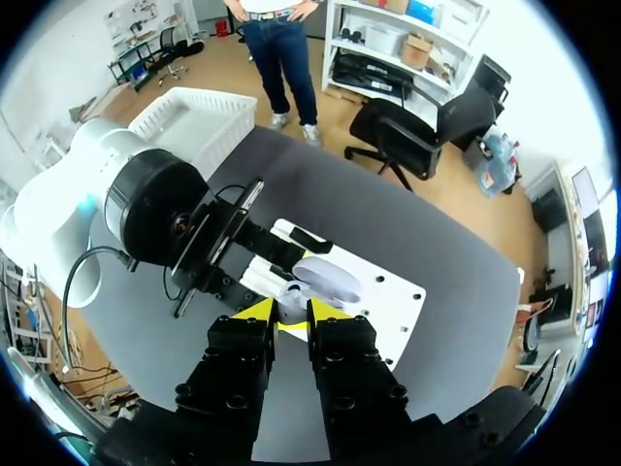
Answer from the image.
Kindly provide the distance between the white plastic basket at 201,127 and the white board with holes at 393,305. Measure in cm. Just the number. 59.3
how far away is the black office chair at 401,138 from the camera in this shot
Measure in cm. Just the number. 77.5
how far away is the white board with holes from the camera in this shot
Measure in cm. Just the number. 29.8
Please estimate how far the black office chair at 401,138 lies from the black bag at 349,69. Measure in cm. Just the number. 119.7
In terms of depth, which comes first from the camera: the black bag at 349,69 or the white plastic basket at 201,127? white plastic basket
